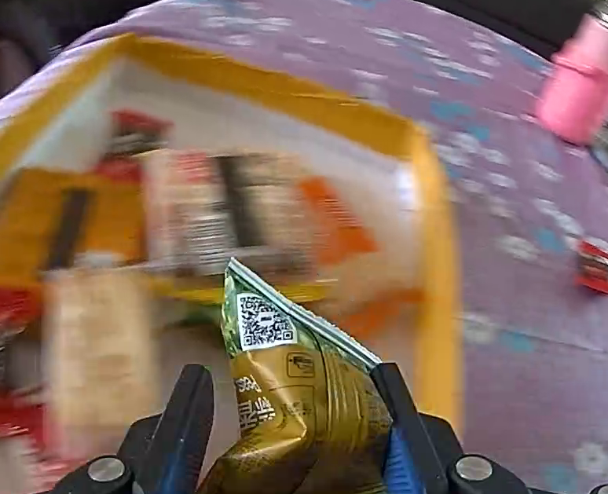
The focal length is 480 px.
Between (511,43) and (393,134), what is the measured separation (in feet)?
1.552

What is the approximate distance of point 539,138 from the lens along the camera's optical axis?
0.460 metres

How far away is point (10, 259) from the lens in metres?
0.179

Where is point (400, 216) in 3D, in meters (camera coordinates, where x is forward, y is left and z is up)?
(0.303, -0.061, 0.019)

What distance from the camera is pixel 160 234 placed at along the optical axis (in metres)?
0.195

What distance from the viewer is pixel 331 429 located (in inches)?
3.78

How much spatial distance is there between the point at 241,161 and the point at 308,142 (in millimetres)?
99

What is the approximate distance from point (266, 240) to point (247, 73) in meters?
0.154

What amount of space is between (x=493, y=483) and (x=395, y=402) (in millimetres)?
31

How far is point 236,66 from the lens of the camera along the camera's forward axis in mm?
305

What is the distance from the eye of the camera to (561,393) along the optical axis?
0.245 m

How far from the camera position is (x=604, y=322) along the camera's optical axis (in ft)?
0.979

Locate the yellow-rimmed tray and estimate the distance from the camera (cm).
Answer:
(437, 287), 22.7 cm

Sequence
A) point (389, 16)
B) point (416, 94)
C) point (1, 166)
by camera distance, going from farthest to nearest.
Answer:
point (389, 16), point (416, 94), point (1, 166)

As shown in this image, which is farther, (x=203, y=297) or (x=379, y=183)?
(x=379, y=183)

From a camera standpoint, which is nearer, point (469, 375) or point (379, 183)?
point (469, 375)

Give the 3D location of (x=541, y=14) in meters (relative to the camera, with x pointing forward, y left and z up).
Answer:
(1.319, -0.784, 0.762)

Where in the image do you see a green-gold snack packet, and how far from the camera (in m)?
[293, 405], 0.099 m

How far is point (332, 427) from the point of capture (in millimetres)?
96
